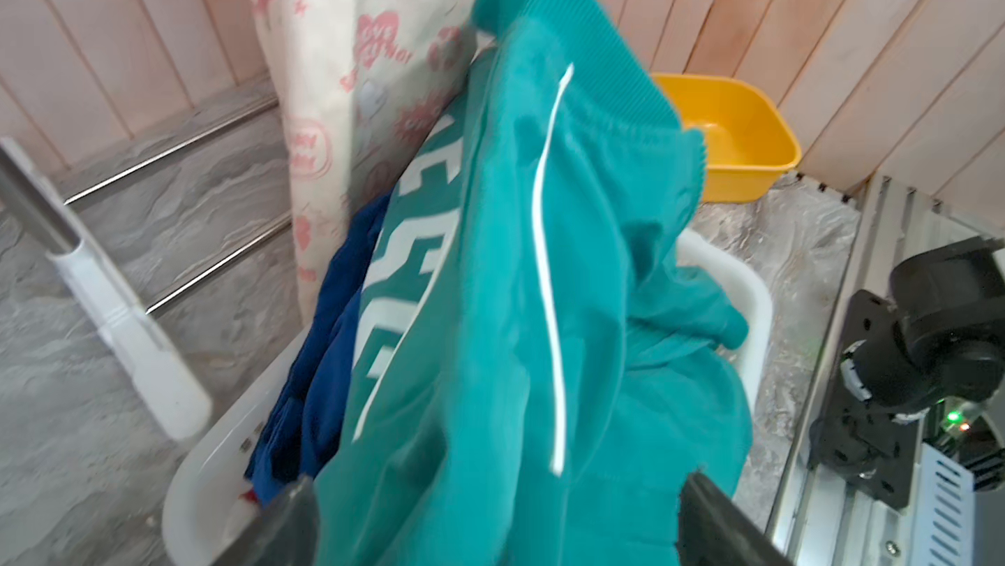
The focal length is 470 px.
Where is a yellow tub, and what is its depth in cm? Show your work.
Pixel: (730, 126)
Edges: (711, 76), (760, 197)
Apparent span = √((760 − 711)² + (197 − 76)²) = 131 px
True span ≈ 16.5 cm
Distance from the camera = focal length × true span / apparent span = 470 × 16.5 / 131 = 59.2 cm
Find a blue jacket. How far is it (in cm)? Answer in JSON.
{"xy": [331, 382], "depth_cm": 26.1}
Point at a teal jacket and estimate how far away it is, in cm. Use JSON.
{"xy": [490, 273], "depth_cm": 13.4}
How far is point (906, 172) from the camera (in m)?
0.59
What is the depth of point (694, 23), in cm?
65.5
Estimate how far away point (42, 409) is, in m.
0.36
